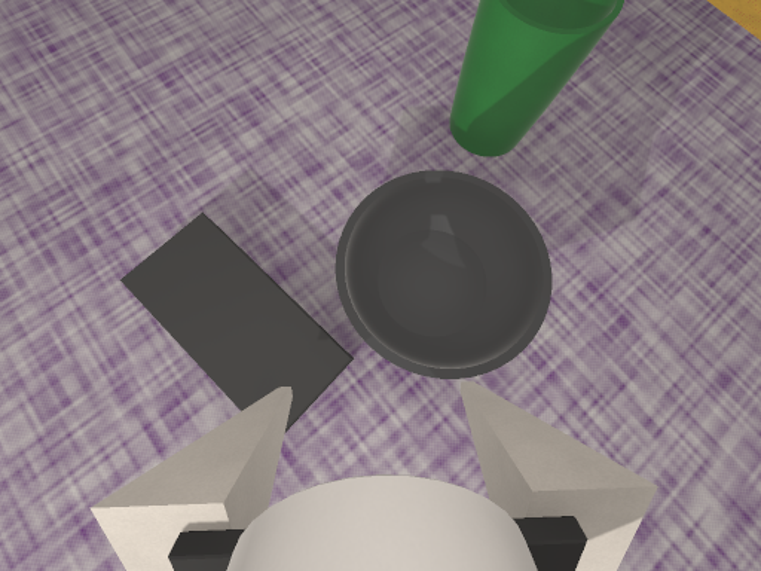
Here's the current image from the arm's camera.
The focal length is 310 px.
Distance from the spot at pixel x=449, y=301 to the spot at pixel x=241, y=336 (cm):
12
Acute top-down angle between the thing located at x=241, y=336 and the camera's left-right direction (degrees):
43
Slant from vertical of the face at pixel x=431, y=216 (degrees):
48
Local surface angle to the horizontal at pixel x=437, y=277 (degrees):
0
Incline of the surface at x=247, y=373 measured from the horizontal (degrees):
0
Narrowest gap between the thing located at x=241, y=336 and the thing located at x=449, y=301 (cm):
1
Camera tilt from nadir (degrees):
14
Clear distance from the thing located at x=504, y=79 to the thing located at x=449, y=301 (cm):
4
